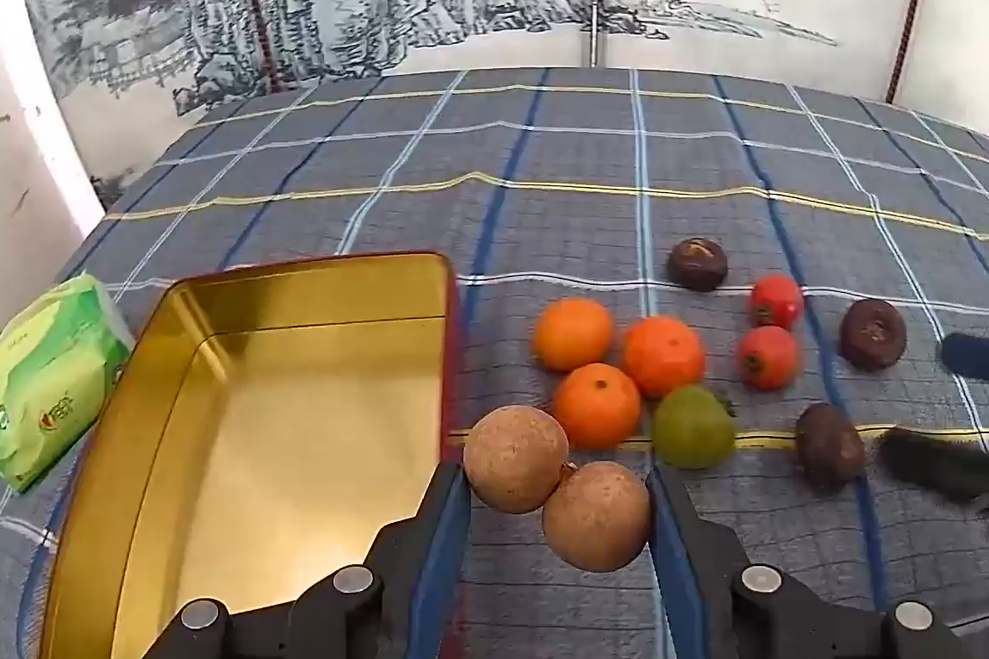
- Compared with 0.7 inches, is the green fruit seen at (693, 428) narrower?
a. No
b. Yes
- a
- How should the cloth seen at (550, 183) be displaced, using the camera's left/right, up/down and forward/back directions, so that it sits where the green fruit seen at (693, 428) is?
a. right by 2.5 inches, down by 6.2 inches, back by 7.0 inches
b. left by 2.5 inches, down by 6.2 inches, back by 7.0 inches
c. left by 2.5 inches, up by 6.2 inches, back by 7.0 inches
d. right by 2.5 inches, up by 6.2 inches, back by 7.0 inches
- a
